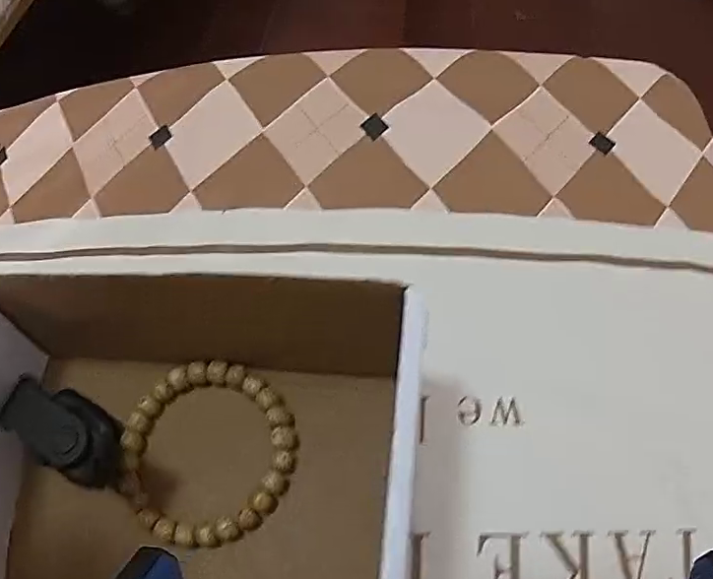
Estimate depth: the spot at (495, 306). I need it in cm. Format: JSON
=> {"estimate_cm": 26.1}
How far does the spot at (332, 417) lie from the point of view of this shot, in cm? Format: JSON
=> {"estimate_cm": 24.1}
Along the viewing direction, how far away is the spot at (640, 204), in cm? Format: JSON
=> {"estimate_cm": 28.3}
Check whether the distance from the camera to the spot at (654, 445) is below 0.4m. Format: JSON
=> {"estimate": true}
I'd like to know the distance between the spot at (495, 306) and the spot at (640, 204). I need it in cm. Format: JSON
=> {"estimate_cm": 10.0}
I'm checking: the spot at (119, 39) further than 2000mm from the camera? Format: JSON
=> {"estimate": false}
